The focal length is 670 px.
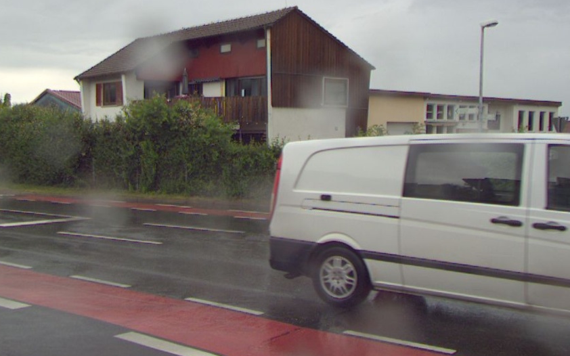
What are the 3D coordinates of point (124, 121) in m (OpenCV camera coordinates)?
(-6.40, -2.18, 26.13)

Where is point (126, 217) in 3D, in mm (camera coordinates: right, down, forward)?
(-6321, 1512, 26034)

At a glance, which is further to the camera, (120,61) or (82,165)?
(120,61)

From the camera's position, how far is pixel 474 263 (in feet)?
21.9

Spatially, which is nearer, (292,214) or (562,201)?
(562,201)

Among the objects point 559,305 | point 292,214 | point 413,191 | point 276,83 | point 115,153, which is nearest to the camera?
point 559,305

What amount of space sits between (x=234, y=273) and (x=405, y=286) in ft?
7.17

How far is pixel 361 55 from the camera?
36895 millimetres

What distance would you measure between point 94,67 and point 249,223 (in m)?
32.8

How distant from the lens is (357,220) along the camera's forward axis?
24.1 ft

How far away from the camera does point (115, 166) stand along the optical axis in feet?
87.1

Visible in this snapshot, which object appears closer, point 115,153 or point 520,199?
point 520,199

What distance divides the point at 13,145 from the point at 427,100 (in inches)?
1069

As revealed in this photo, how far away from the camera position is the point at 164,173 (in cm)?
2516

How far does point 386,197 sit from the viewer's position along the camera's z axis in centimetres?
718

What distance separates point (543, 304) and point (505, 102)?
148 feet

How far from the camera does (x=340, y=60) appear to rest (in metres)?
35.9

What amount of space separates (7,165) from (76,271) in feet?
77.1

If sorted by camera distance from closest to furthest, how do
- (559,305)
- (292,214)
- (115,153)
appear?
1. (559,305)
2. (292,214)
3. (115,153)

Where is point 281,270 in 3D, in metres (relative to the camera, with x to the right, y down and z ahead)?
(-0.06, 1.03, 7.90)

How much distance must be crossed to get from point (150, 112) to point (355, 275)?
18626 mm

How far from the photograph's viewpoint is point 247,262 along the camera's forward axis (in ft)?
26.9

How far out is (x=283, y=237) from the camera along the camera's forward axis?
776 centimetres
